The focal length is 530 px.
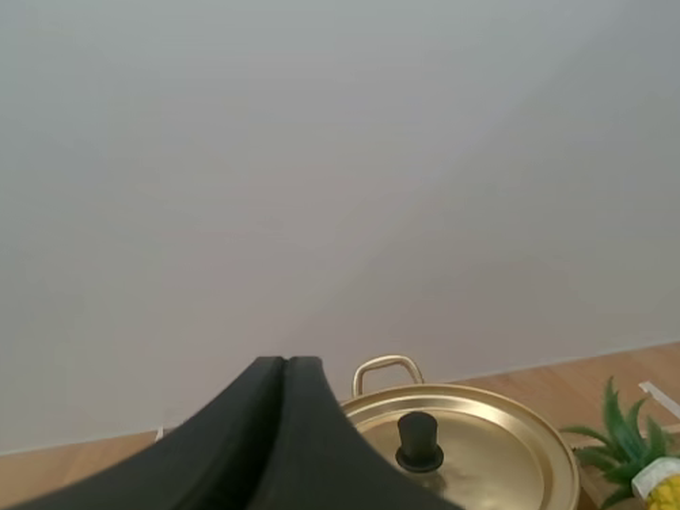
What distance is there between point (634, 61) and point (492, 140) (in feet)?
0.468

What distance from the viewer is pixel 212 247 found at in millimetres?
473

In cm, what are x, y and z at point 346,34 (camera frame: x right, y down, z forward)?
(0.6, -18.1, 42.9)

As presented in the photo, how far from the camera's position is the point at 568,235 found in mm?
498

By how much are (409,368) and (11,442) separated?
0.403 meters

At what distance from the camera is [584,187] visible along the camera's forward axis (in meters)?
0.485

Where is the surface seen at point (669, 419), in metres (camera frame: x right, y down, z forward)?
(0.270, 0.135, 0.427)

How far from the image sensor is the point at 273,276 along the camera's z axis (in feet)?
1.592

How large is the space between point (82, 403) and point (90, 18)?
0.348 metres

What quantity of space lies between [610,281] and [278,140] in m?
0.348

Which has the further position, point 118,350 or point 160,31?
point 118,350

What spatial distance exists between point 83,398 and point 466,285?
0.382 meters

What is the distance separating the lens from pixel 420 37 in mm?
434

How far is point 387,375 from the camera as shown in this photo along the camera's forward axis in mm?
525

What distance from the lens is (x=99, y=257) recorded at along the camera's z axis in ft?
1.535

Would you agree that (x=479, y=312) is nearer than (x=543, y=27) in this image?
No

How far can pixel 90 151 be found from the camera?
17.30 inches

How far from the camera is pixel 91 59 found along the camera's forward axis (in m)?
0.418

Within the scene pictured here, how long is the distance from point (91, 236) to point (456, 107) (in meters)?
0.337

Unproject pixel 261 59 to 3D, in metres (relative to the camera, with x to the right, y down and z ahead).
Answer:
(-0.064, -0.160, 0.429)
